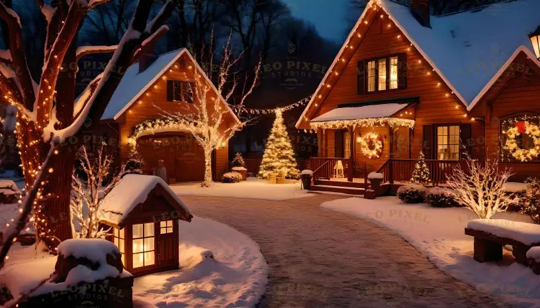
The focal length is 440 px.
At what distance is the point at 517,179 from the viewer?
52.5 ft

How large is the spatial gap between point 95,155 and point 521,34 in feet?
75.2

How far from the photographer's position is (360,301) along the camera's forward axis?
259 inches

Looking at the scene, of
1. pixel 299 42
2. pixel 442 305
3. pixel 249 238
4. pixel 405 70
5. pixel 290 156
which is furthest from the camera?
pixel 299 42

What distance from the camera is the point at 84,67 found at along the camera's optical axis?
38.0 metres

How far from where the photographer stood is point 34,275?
224 inches

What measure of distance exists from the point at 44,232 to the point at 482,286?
7585 mm

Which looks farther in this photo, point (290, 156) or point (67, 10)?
point (290, 156)

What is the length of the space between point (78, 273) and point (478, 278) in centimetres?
644

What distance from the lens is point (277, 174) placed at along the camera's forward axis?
2603 cm

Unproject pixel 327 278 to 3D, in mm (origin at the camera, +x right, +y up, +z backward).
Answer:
(1025, -2200, -7729)

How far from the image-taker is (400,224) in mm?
12504

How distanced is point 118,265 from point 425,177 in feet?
44.8

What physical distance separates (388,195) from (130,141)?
13.7 meters

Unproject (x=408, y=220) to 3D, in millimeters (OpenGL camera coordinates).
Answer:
(4170, -1989, -13111)

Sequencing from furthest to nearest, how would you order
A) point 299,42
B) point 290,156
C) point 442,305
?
point 299,42, point 290,156, point 442,305

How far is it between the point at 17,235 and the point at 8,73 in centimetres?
527

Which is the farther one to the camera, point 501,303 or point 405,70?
point 405,70

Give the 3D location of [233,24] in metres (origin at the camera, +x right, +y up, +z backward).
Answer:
(-3.26, 11.67, -39.31)

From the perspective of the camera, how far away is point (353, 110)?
2065cm

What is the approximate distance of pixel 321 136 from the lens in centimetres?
2270

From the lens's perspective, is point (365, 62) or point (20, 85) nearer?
point (20, 85)

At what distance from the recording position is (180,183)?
2540 cm
